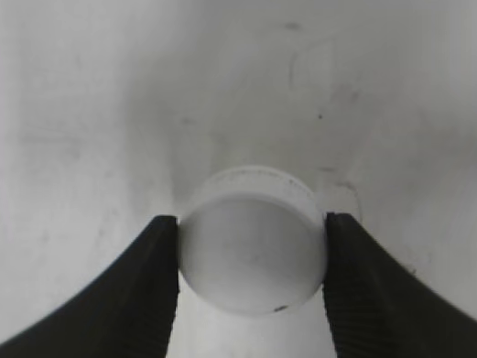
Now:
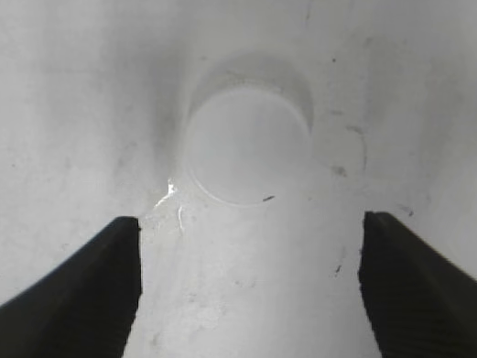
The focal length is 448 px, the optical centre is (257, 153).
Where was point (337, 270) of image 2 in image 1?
hidden
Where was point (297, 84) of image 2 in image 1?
[283, 143]
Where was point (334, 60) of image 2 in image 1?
[320, 117]
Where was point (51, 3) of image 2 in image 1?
[25, 76]
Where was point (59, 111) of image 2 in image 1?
[37, 183]
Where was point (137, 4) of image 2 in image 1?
[113, 72]
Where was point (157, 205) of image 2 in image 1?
hidden
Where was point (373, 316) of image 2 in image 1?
on the gripper
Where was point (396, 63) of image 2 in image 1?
[385, 116]
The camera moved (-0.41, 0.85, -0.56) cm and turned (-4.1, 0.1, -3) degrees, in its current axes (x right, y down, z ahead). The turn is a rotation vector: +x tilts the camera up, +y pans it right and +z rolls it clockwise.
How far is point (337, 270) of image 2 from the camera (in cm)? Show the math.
Same point in image 1: hidden, so can't triangulate
Estimated depth ~ 15.7 cm
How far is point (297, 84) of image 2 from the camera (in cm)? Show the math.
Same point in image 1: (283, 143)
Lens distortion: small
Without the rotation = (283, 143) rotated by (4.1, -0.1, 3) degrees = (284, 112)
Shift in y = 112 - 84 = 28 px
Pixels from centre = 112 - 153 = -41 px
Depth = (focal length * move down - pixels from centre * move ahead) / shift = (448 * 0.85 - (-41) * (-0.56)) / 28 = (380.8 - 22.96) / 28 = 357.84 / 28 = 12.8 cm
